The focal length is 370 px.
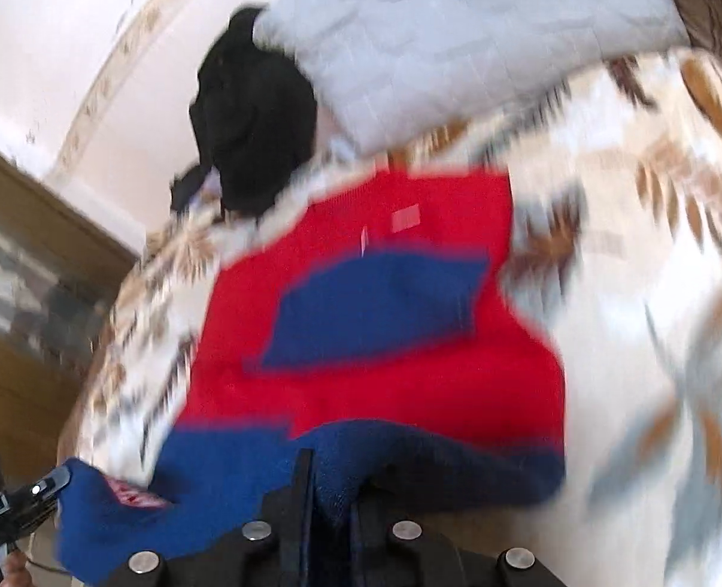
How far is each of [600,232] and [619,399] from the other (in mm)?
134

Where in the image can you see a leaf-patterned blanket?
[679, 298]

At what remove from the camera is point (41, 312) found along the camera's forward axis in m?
0.94

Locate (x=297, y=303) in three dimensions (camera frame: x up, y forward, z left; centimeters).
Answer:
(-0.9, 34.5, 6.0)

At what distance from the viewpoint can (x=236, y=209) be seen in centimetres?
66.0

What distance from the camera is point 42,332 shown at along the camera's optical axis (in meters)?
0.92

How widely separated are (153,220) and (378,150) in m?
1.19

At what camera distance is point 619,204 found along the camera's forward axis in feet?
0.78

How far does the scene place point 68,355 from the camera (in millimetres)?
991

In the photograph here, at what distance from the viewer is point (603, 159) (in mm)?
269

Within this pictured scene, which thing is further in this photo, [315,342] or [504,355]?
[315,342]

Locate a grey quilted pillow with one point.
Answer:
(439,29)

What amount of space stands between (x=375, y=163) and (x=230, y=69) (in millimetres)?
498

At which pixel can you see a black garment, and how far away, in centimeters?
[254, 118], 59.8 centimeters

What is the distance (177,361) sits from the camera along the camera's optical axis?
1.596 ft

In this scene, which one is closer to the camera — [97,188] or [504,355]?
[504,355]

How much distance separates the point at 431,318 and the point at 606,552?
0.18m

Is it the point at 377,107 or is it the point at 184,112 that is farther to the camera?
the point at 184,112

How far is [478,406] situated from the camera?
0.672 feet

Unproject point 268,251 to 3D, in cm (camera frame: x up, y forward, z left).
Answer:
(5.9, 48.9, 12.4)
